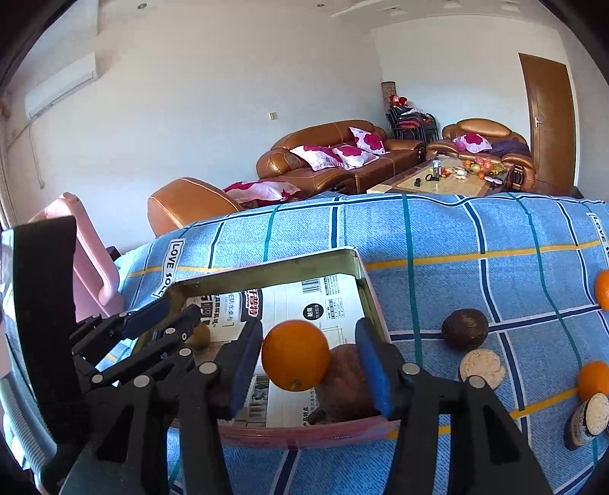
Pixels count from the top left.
[request] Depth of the surface at (x=217, y=333) from the viewer?
A: 40.3 cm
B: 21.2 cm
C: 76.5 cm
D: 11.2 cm
[reply] B
[request] Which one is deeper in the image, the surface at (x=499, y=326) or the surface at (x=413, y=172)?
A: the surface at (x=499, y=326)
B: the surface at (x=413, y=172)
[reply] B
[request] Where along the depth axis is the surface at (x=287, y=133), counting from the camera?
A: 366.6 cm
B: 240.3 cm
[reply] B
[request] What distance is the surface at (x=124, y=310) from the camera at?
A: 29.1 cm
B: 17.3 cm
[reply] A
[request] For the surface at (x=431, y=253) and the surface at (x=463, y=356), whose distance to the camera is larger?
A: the surface at (x=431, y=253)
B: the surface at (x=463, y=356)
[reply] A
